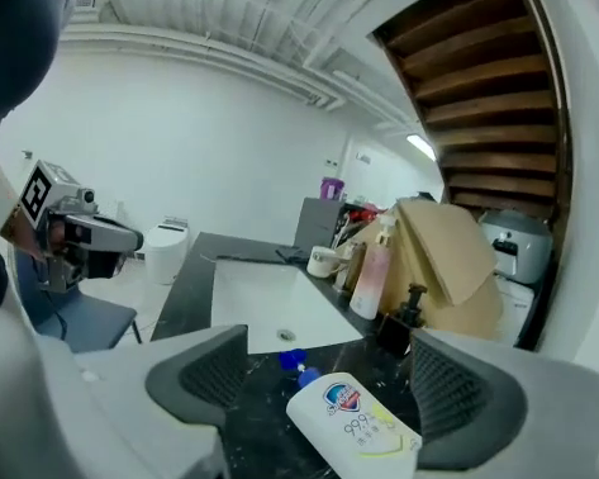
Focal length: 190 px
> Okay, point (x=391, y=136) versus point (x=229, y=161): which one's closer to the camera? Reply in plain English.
Looks like point (x=229, y=161).
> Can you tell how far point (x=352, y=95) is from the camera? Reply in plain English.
Somewhere near 2.00 m.
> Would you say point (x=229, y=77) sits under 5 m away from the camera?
yes
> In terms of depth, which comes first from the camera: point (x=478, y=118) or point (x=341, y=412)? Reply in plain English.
Point (x=341, y=412), I think.
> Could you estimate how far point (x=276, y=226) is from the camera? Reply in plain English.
That's 2.57 m.
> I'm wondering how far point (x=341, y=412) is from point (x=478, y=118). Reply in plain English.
It's about 2.02 m.
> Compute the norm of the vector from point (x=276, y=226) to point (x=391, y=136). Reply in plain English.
It's about 2.34 m.
